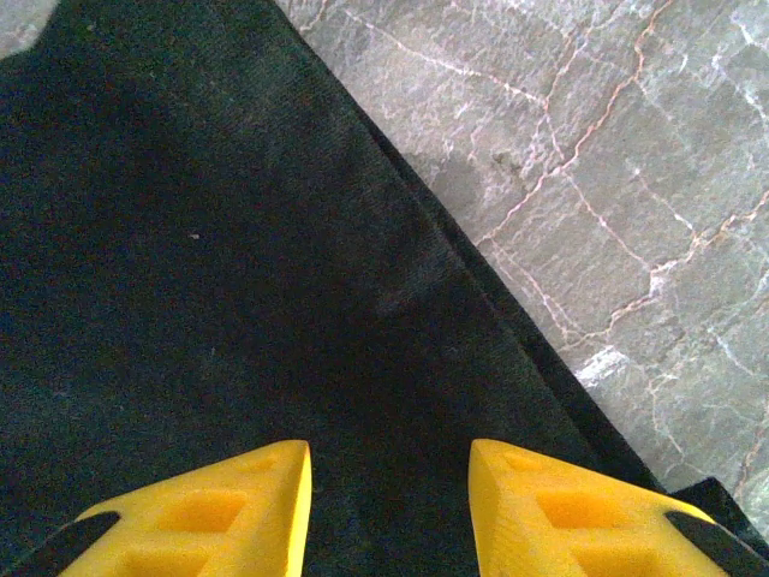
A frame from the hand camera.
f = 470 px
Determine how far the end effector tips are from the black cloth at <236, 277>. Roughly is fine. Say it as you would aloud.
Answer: Two inches.
